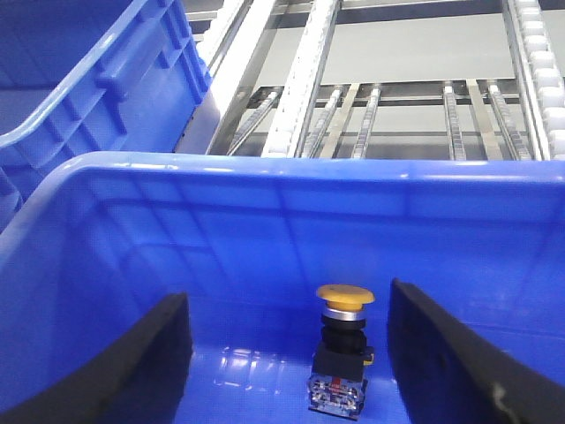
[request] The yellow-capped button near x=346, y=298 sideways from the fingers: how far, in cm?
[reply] My estimate is 3.8 centimeters right.
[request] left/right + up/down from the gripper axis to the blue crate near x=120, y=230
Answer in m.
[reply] Move 0.109 meters left and 0.048 meters down.
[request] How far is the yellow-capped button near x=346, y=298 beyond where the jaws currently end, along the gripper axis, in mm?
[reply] 129 millimeters more.
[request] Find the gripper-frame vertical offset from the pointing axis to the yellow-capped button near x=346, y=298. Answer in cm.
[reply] Move 7.7 centimeters down.
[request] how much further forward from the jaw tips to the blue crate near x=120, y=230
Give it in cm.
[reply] 16.8 centimeters ahead.
